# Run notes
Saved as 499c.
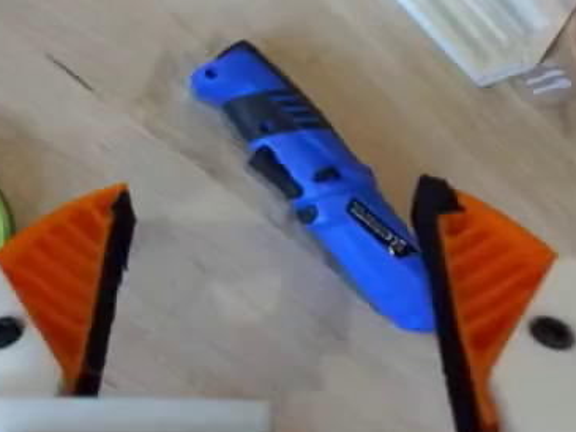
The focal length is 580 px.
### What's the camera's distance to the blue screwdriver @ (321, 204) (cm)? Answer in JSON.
{"answer_cm": 33}

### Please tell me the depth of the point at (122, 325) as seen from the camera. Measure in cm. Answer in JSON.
{"answer_cm": 32}

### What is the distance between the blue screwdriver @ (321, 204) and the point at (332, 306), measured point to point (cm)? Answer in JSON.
{"answer_cm": 8}

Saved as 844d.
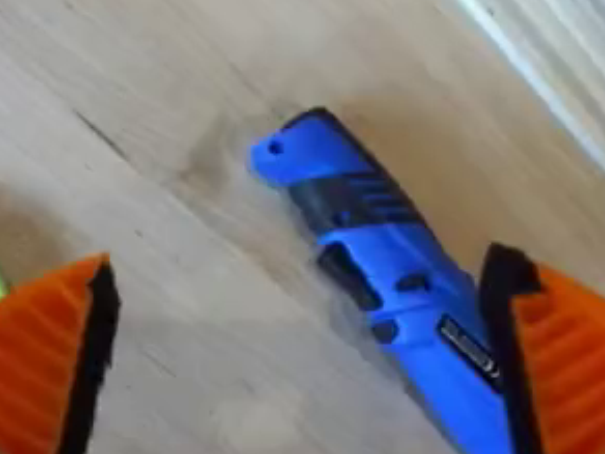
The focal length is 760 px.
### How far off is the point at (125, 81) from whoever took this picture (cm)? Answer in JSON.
{"answer_cm": 35}

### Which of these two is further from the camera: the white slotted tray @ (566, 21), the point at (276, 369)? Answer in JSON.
{"answer": "white slotted tray @ (566, 21)"}

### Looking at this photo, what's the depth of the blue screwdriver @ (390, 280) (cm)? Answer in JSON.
{"answer_cm": 34}

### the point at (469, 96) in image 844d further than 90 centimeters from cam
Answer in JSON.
{"answer": false}

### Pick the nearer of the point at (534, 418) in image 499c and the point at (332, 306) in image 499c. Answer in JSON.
{"answer": "point at (534, 418) in image 499c"}

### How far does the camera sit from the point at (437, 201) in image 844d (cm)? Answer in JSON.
{"answer_cm": 41}

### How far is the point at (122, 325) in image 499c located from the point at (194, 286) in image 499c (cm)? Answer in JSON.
{"answer_cm": 5}

